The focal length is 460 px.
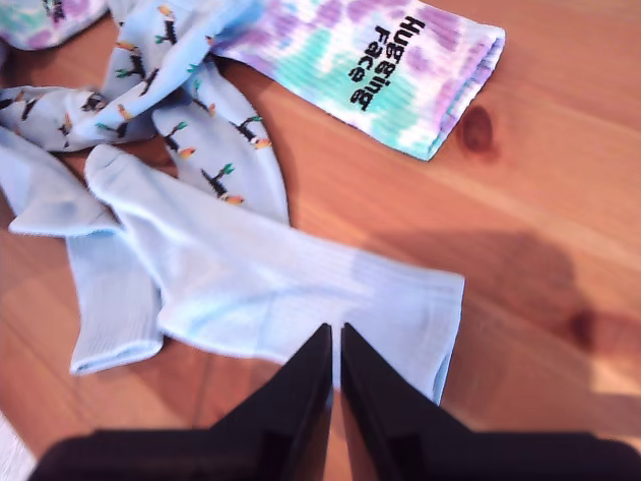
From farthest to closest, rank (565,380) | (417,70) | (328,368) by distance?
(417,70), (565,380), (328,368)

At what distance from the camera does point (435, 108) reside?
0.723 feet

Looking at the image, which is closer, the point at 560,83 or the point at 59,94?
the point at 560,83

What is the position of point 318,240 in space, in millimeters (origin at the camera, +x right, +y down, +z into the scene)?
(-1, 0, 238)

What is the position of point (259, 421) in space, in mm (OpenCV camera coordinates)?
(-11, 31, 80)

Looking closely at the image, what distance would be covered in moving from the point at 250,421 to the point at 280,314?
0.478ft

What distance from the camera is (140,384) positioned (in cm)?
27.2

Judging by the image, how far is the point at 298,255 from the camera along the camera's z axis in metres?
0.236

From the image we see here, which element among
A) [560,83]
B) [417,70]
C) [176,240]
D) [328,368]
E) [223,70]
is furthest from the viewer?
[223,70]

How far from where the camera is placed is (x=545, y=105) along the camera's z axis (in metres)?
0.211

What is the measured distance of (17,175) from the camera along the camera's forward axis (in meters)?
0.325

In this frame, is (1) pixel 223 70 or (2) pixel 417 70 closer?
(2) pixel 417 70

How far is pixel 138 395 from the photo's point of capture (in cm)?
27.1

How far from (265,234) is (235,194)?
0.034m

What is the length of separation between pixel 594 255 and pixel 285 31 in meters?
0.207

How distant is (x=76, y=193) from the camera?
30.4 cm

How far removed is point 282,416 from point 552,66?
0.207 meters

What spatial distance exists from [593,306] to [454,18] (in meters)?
0.151

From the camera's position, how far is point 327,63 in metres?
0.259

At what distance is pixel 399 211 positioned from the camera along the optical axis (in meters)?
0.229

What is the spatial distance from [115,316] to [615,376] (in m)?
0.256

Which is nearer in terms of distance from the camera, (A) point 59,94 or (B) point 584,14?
(B) point 584,14

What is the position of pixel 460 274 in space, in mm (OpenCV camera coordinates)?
(64, 15, 210)
